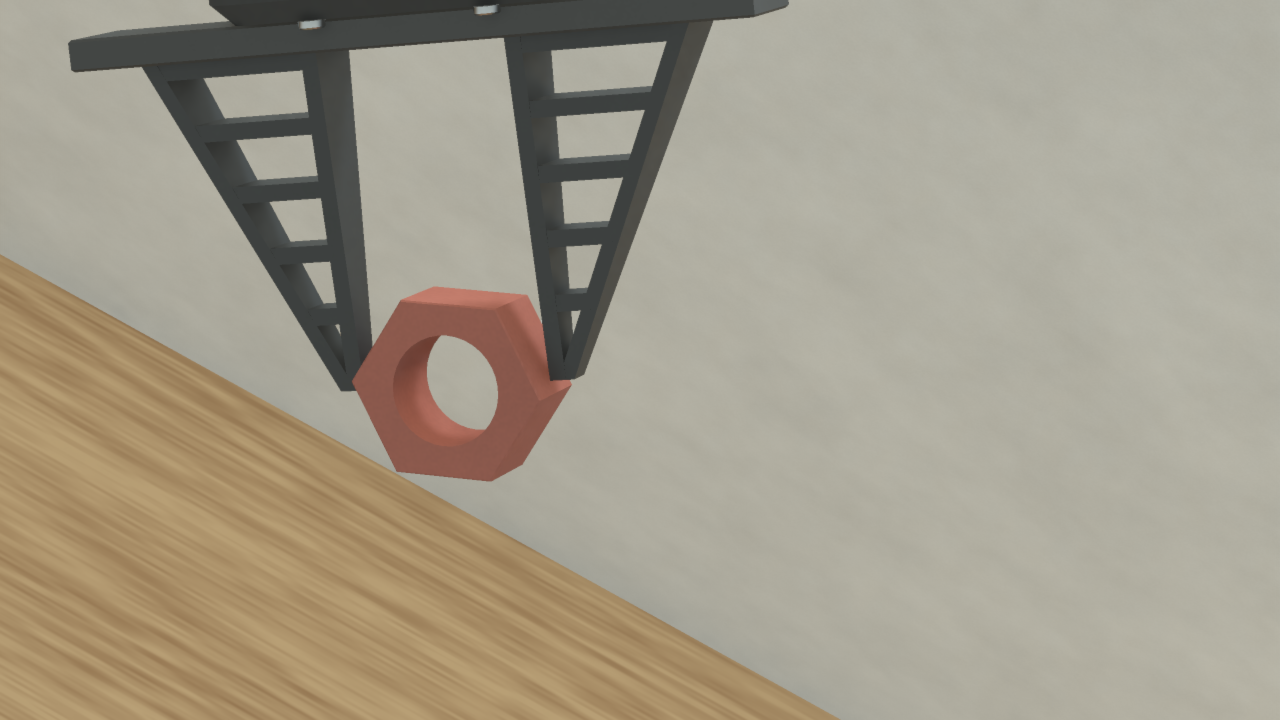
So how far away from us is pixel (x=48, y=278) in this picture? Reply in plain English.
Pixel (x=48, y=278) sits 2.00 metres from the camera.
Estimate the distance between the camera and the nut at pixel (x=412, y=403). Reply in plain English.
The nut at pixel (x=412, y=403) appears at a camera distance of 0.78 metres.
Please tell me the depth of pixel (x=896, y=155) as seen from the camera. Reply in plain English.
From where the picture was taken, pixel (x=896, y=155) is about 1.43 metres away.
